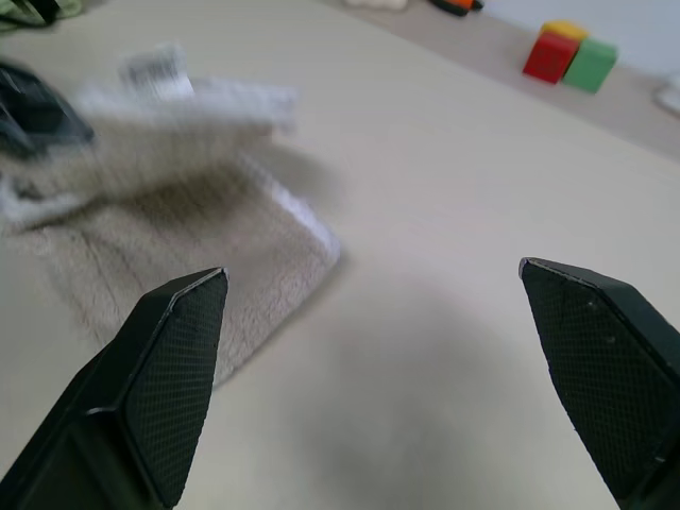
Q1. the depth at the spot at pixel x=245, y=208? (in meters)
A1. Roughly 0.252 m.

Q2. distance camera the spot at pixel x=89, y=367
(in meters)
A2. It's about 0.063 m away.

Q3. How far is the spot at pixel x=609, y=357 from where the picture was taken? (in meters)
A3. Its depth is about 0.070 m.

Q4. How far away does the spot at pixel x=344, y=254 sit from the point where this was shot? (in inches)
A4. Somewhere near 9.6 in.

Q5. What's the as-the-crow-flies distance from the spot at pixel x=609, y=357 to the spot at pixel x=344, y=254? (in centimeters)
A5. About 17.9 cm, straight-line.

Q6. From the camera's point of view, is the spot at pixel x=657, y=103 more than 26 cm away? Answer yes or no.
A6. Yes

